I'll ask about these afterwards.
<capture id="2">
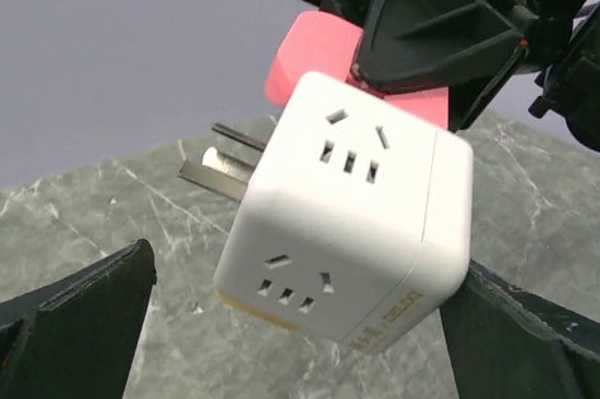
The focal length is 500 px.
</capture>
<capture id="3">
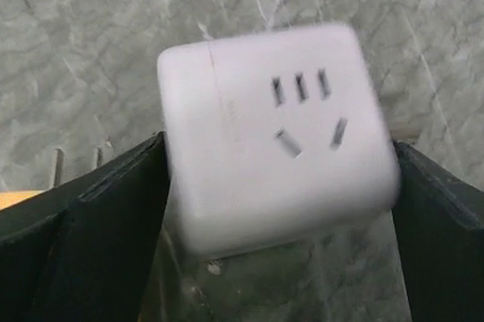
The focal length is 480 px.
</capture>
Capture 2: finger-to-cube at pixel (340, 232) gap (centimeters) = 3.7
